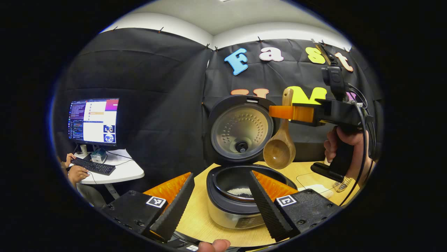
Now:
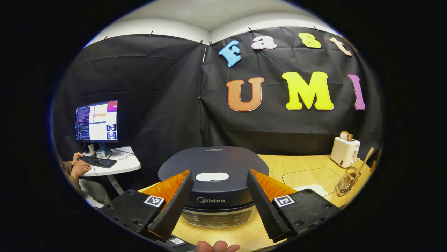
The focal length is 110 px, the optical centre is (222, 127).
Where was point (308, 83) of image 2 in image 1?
[309, 97]
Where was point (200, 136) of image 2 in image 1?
[201, 142]
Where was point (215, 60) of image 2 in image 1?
[220, 66]
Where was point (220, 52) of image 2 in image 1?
[226, 59]
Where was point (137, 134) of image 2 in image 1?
[134, 137]
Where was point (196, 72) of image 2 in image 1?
[200, 76]
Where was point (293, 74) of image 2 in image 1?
[296, 88]
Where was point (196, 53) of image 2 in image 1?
[202, 56]
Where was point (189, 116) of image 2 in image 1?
[191, 121]
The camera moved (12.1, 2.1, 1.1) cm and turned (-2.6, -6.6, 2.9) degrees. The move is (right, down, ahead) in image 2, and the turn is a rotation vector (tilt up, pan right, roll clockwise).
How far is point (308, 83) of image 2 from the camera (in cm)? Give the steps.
In image 1: (309, 97)
Lens distortion: too large to triangulate
Depth ≈ 48.0 cm
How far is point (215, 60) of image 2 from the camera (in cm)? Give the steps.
In image 1: (220, 66)
Lens distortion: too large to triangulate
Depth ≈ 92.5 cm
